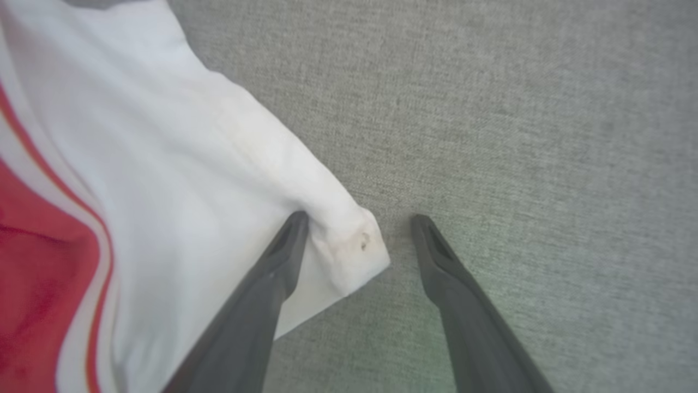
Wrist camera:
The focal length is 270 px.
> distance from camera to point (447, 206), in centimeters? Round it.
9 cm
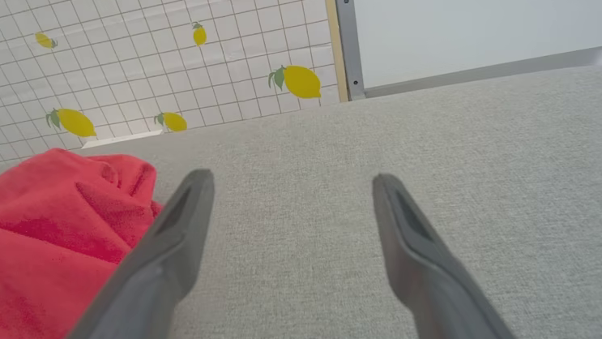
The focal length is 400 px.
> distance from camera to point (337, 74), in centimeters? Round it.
92 cm
